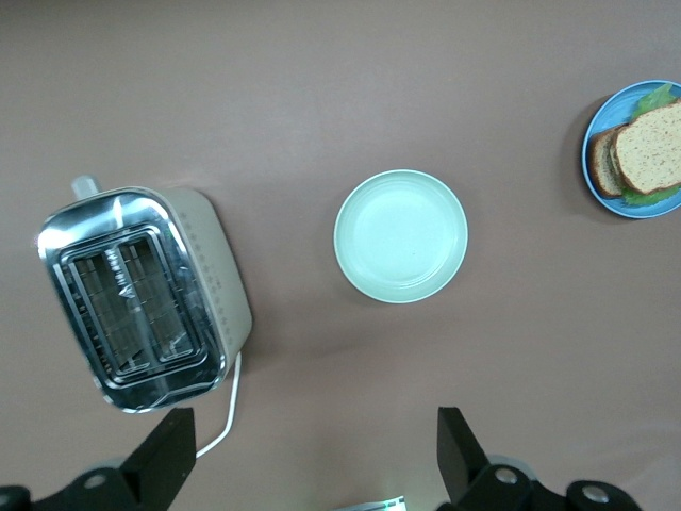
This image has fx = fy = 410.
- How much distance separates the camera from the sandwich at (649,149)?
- around 570 mm
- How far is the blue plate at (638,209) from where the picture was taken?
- around 627 mm
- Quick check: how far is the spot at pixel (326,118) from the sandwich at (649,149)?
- around 456 mm
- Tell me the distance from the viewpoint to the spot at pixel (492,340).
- around 667 mm
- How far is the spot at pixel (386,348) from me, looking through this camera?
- around 663 mm
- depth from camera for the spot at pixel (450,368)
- around 673 mm
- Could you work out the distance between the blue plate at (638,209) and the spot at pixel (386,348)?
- around 444 mm
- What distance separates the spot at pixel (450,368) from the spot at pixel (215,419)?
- around 393 mm
